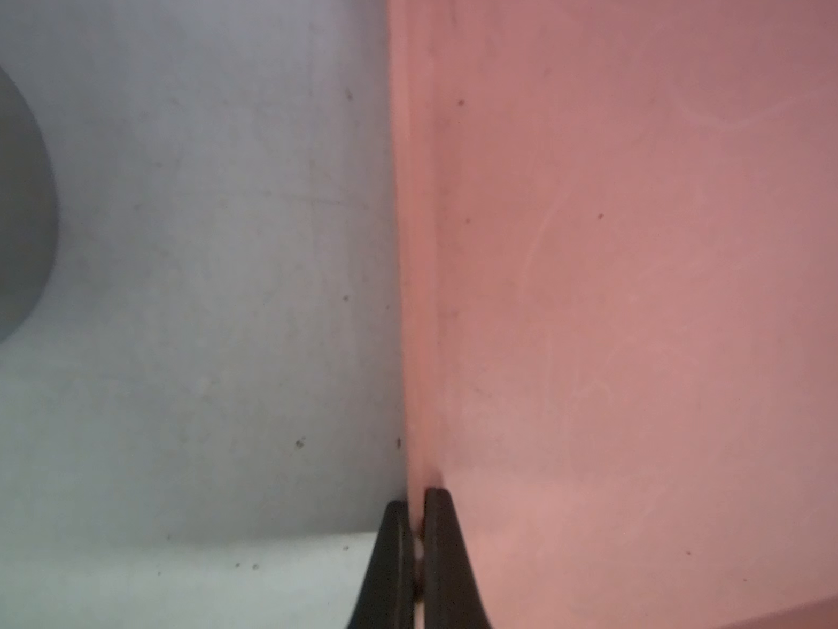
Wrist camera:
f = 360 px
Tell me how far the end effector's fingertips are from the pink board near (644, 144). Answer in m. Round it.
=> About 0.10 m from the pink board near (644, 144).
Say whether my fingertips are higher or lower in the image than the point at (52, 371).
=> The fingertips are lower in the image.
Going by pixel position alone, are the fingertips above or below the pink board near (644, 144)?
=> The fingertips appear below the pink board near (644, 144) in the camera image.
